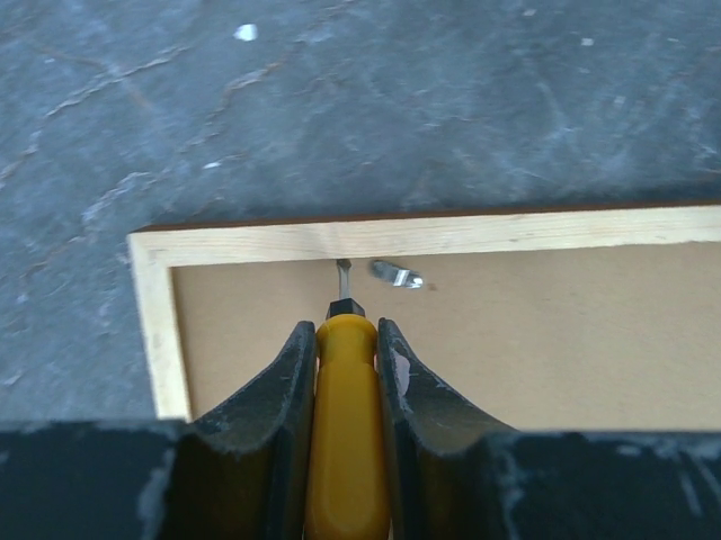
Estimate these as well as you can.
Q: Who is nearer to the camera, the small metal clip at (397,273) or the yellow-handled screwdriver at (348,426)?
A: the yellow-handled screwdriver
